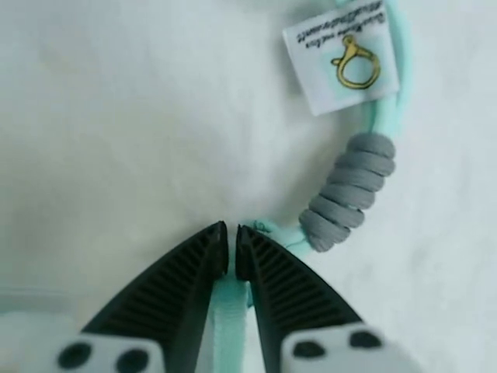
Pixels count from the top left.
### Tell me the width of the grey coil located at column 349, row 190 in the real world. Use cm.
about 1.7 cm

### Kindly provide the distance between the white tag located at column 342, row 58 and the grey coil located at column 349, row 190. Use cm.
about 4.4 cm

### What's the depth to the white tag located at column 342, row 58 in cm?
about 11.6 cm

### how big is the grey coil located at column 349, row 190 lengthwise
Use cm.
about 4.5 cm

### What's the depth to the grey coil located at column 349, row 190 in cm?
about 11.8 cm

